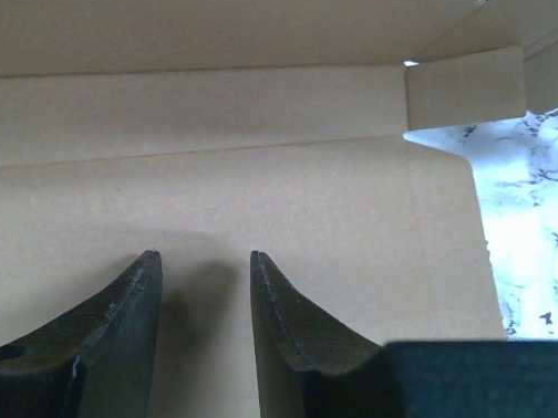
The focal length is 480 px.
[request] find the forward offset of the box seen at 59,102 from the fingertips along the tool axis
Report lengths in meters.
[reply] 0.039 meters
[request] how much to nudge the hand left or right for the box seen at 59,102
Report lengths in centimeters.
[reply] left 4.5 centimeters
